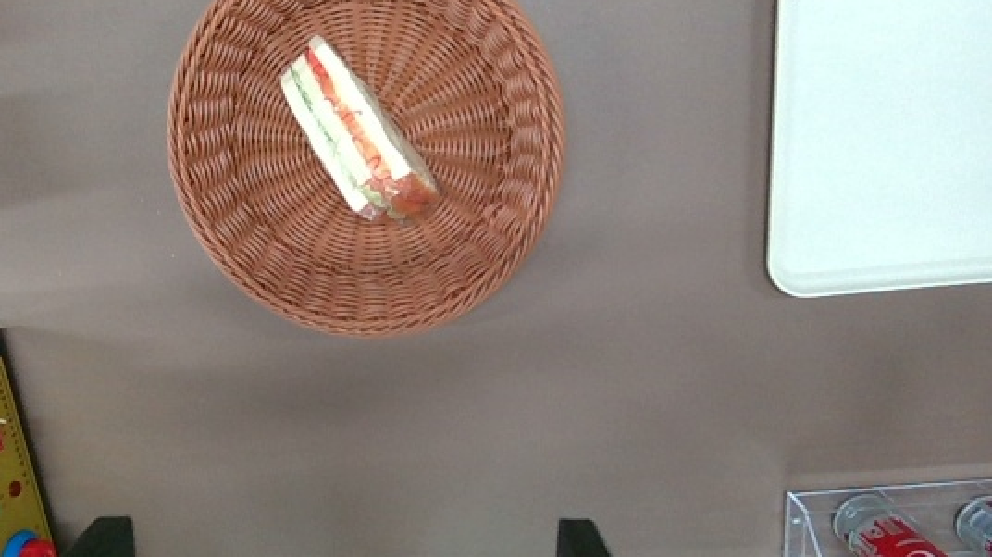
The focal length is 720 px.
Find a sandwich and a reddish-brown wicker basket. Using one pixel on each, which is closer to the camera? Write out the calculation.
Sandwich: pixel (382, 174), depth ≈ 46.2 cm
Reddish-brown wicker basket: pixel (443, 45), depth ≈ 54.3 cm
Depths: 46.2 < 54.3
Answer: sandwich
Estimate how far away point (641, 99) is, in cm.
56.2
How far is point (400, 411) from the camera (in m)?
0.650
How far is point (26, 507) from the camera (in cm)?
66.0
